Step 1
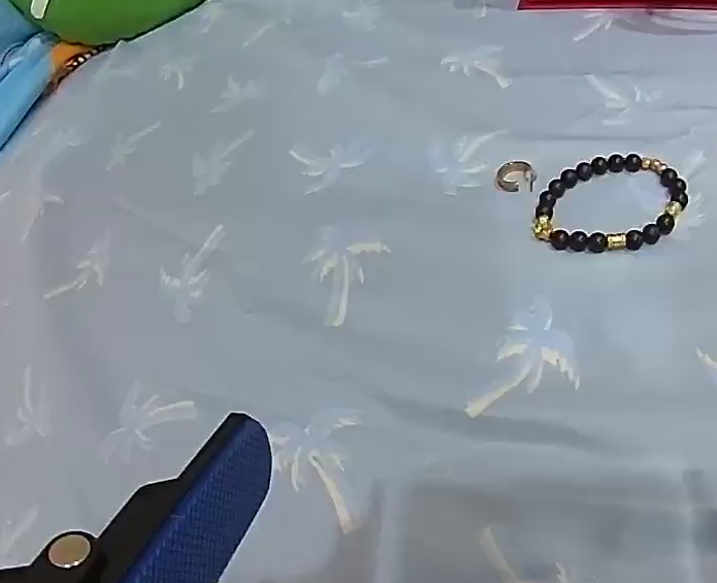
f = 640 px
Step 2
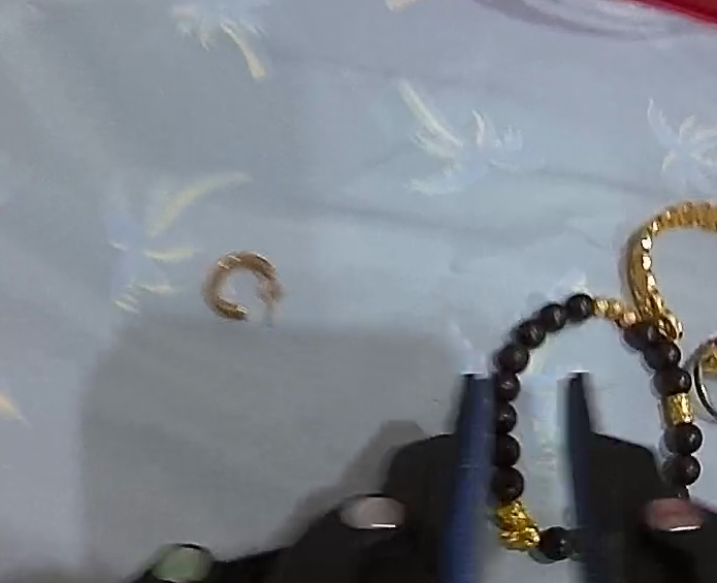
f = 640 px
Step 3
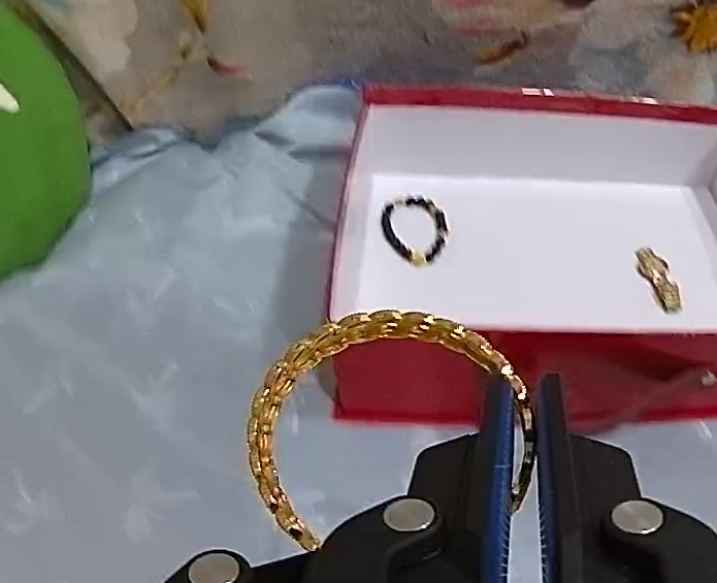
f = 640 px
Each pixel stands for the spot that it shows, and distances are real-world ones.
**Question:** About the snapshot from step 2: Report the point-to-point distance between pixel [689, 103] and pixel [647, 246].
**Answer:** 3 in.

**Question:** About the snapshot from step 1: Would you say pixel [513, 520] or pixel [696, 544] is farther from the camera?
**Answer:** Pixel [513, 520].

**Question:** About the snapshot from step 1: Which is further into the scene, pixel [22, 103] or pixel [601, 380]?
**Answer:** Pixel [22, 103].

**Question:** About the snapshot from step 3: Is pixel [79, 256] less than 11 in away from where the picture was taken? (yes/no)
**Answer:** No.

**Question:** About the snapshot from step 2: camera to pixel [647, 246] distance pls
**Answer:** 7 in.

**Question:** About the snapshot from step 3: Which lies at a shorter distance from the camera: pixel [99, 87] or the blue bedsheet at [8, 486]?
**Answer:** The blue bedsheet at [8, 486].

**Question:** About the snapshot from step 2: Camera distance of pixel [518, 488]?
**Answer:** 5 in.

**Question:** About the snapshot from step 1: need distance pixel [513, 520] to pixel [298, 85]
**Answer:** 12 in.

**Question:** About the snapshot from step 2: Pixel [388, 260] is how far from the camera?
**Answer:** 7 in.

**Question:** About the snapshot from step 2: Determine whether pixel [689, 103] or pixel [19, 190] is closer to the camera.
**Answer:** Pixel [19, 190].

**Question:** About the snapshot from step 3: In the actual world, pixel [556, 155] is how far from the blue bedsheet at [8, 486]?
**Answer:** 20 in.

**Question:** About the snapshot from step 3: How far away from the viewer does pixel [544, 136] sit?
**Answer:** 20 in.

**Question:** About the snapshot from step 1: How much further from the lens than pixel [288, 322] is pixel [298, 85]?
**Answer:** 5 in.

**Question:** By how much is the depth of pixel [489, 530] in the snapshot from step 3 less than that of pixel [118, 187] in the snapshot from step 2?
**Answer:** 4 in.

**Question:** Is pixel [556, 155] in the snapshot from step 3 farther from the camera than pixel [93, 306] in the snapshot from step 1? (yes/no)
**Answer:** Yes.

